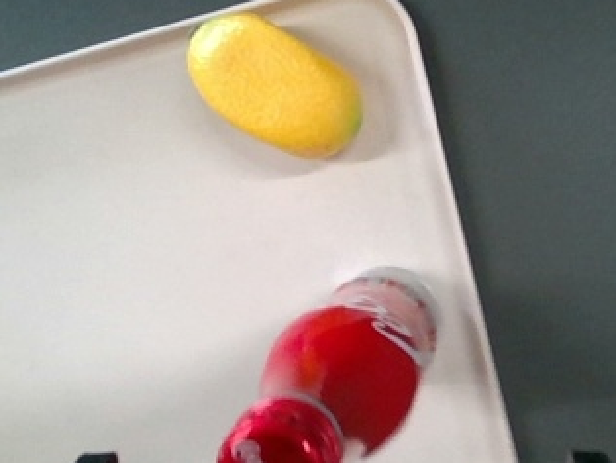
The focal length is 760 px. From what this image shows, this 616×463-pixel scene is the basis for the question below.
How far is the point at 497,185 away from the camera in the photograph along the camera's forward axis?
0.345 meters

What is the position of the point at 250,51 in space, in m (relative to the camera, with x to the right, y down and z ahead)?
(-0.024, -0.076, 0.321)

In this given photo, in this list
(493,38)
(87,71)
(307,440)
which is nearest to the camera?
(307,440)

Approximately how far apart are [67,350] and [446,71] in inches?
9.18

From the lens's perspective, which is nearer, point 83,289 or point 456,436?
point 456,436

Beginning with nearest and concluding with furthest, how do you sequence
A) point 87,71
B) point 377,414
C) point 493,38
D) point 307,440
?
point 307,440, point 377,414, point 493,38, point 87,71

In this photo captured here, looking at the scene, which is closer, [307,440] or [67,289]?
[307,440]

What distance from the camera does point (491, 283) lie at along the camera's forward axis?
1.145 ft

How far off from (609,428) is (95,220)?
0.267 metres

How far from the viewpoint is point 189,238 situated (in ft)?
1.239

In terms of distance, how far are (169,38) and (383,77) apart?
106mm

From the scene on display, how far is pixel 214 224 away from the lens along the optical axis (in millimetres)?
375

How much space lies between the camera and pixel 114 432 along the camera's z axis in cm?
39.2

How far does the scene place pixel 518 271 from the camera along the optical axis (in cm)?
34.6

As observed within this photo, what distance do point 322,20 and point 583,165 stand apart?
0.459 ft

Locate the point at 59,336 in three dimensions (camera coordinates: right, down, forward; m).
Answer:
(-0.124, 0.052, 0.395)

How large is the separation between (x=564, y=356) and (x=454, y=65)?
0.145 meters

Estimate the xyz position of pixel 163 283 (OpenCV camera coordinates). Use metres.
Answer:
(-0.070, 0.025, 0.382)

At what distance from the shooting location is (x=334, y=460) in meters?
0.192

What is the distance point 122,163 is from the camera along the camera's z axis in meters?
0.383

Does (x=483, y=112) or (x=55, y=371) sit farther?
(x=55, y=371)

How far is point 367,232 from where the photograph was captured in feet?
1.177

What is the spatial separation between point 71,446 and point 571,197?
0.277 m
